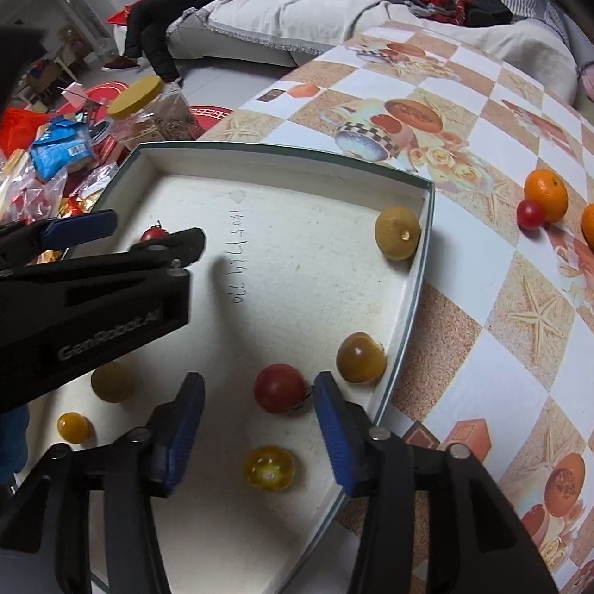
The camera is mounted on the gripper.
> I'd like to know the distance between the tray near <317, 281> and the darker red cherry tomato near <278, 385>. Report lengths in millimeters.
60 mm.
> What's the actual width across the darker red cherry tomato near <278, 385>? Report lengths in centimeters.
2.3 cm.
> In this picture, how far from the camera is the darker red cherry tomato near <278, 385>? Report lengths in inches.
4.6 in.
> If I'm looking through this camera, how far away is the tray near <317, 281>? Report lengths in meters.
0.147 m.
